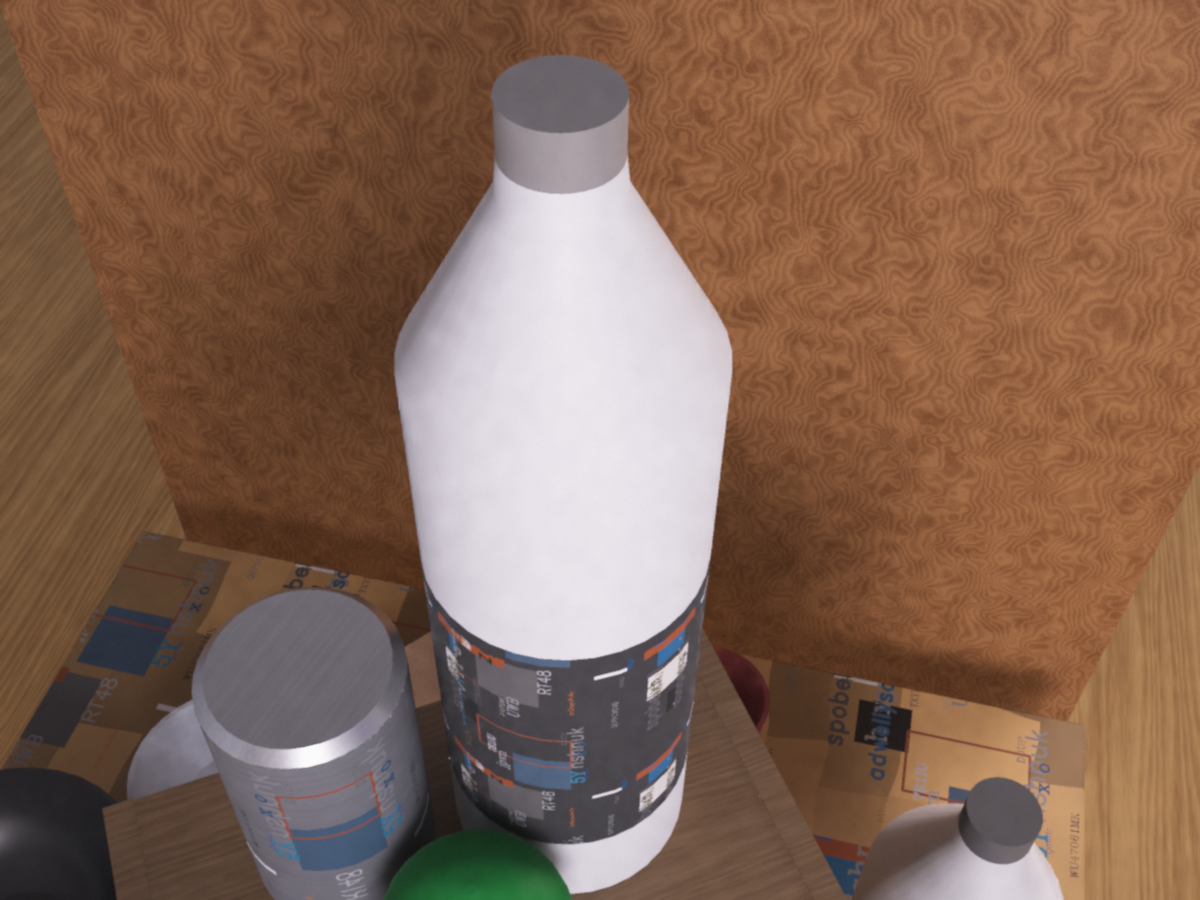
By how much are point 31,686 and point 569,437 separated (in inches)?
67.79

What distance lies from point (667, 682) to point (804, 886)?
135 millimetres

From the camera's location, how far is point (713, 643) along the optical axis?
41.56 inches

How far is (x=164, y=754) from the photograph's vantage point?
874 millimetres

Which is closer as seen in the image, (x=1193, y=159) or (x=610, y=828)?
(x=610, y=828)

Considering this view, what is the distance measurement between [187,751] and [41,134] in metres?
2.133

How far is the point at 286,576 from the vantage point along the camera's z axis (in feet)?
3.269

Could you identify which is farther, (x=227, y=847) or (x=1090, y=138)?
(x=1090, y=138)

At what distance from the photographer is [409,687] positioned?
1.406 ft

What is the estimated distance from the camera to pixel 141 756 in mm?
856

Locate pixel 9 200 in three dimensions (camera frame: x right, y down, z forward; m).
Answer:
(-1.102, -0.466, 2.531)

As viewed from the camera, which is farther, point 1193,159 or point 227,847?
point 1193,159

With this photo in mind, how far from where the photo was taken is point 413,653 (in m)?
0.909

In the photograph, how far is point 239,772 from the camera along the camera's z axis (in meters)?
0.409

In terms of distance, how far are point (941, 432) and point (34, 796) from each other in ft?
1.968

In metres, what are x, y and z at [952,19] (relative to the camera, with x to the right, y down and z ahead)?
(0.166, -0.202, 0.637)

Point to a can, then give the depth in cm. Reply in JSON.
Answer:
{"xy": [317, 742], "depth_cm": 40.1}

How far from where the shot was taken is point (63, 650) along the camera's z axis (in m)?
1.870
